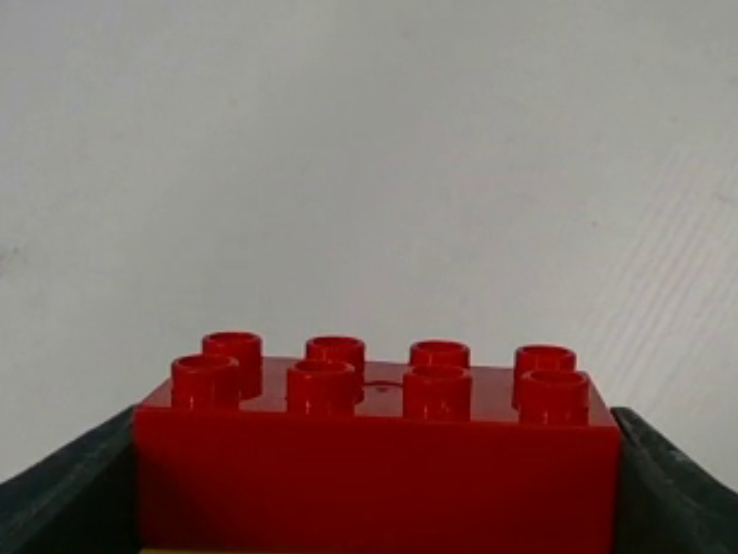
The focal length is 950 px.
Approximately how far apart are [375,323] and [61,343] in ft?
0.382

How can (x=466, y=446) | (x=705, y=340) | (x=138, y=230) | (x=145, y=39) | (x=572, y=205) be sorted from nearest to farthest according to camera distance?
(x=466, y=446) < (x=705, y=340) < (x=572, y=205) < (x=138, y=230) < (x=145, y=39)

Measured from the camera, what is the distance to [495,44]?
0.369 metres

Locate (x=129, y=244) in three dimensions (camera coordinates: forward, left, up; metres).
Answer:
(0.361, 0.090, 0.012)

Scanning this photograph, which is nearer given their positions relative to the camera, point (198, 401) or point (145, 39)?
point (198, 401)

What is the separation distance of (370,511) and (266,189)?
249 millimetres

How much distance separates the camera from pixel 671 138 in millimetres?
342

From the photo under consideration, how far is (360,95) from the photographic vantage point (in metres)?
0.370

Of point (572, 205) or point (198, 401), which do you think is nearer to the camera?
point (198, 401)

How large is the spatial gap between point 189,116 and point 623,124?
16.8cm

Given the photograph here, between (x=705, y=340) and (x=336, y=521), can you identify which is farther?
(x=705, y=340)

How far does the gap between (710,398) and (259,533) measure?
218 mm

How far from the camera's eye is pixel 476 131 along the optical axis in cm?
35.6

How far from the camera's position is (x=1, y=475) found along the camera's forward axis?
333mm

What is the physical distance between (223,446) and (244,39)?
292 mm

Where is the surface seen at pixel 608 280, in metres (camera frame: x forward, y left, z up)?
(0.324, -0.083, -0.001)

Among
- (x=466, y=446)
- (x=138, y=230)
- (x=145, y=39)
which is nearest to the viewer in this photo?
(x=466, y=446)

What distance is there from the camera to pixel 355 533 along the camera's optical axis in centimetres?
12.4

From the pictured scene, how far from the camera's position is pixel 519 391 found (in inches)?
4.99

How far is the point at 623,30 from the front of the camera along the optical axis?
1.191ft

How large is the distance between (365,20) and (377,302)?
12.2 centimetres

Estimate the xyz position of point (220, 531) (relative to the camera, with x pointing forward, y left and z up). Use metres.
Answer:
(0.126, 0.020, -0.034)

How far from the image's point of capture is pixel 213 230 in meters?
0.358
